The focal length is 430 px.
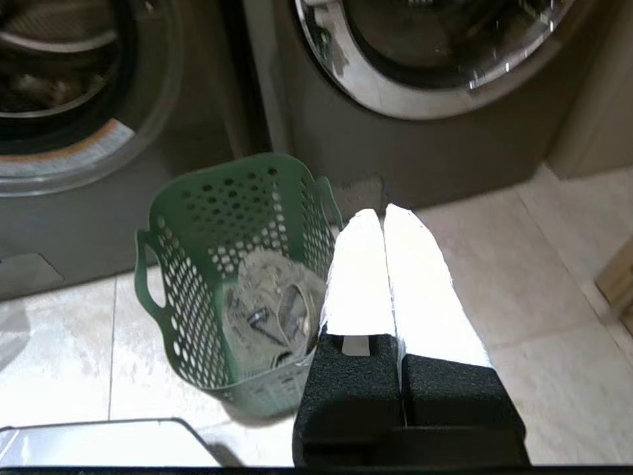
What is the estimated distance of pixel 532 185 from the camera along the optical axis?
3.599ft

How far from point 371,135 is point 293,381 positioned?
0.487 m

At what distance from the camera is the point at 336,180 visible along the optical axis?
0.926 metres

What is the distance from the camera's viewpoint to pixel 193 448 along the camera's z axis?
1.769 ft

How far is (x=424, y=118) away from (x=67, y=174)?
26.09 inches

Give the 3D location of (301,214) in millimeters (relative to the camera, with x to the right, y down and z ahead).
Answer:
(-30, -47, 859)

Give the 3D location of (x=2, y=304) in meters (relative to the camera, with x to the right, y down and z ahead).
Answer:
(-0.701, 0.150, 0.990)

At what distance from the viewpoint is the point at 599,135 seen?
960 millimetres

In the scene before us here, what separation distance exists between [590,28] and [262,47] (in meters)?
0.607

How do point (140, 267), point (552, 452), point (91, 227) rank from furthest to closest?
point (91, 227)
point (552, 452)
point (140, 267)

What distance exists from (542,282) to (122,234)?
921mm

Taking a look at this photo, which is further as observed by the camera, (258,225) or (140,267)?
(258,225)

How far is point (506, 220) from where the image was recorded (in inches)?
40.83

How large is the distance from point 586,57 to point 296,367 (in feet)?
2.660

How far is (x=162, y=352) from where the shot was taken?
0.892 meters

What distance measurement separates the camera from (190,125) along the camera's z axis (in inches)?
30.50

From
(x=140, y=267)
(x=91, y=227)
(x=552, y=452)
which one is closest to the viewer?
(x=140, y=267)

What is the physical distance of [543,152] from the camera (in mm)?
1008

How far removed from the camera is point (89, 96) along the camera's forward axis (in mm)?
783

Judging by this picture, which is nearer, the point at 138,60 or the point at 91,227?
the point at 138,60

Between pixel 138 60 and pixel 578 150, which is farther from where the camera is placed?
pixel 578 150

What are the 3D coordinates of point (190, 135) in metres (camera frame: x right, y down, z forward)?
(-0.229, -0.185, 0.789)

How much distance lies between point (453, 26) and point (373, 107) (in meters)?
0.187
